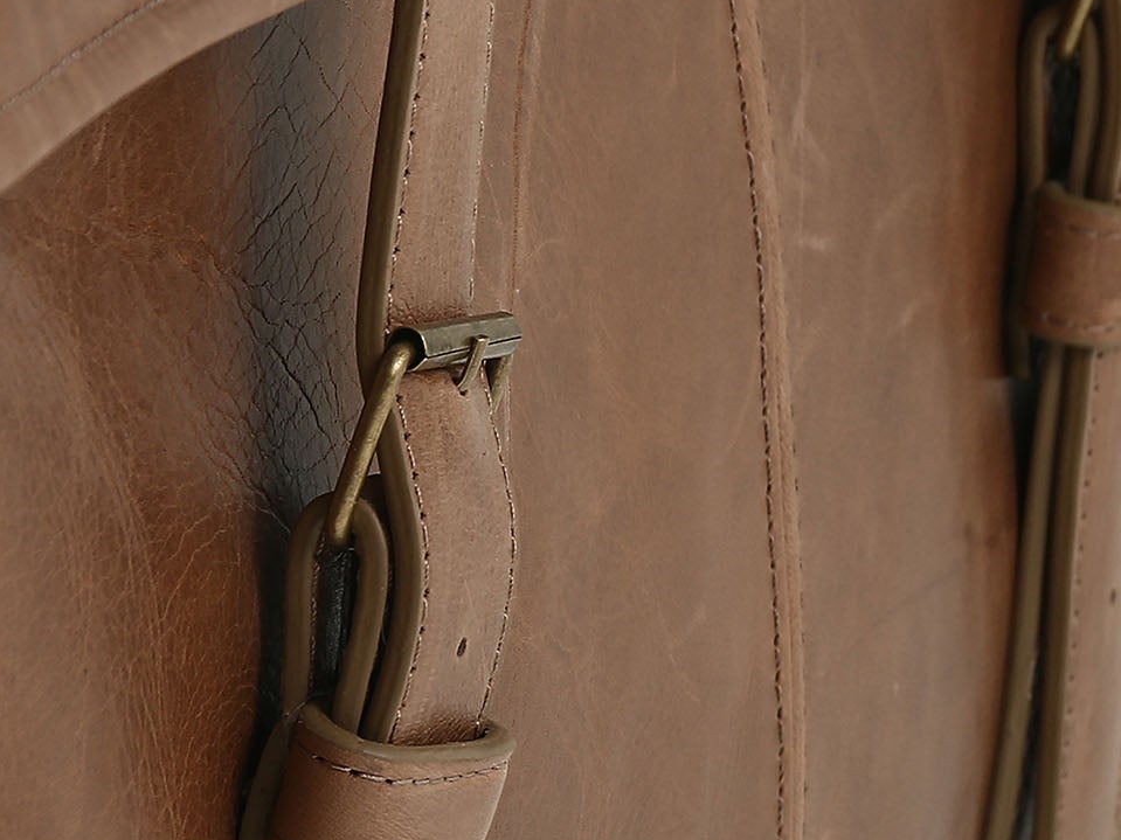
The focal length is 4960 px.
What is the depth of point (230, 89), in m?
0.67
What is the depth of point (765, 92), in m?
0.77
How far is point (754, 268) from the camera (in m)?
0.77
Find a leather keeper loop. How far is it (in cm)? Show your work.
Location: (385, 809)
Edge pixels: (270, 813), (499, 800)
Apparent size = √((499 − 270)² + (813 − 800)²) = 229 px
Physical size ≈ 3.1 cm
Distance from the camera = focal length × physical size / apparent size = 4960 × 3.1 / 229 = 67.1 cm
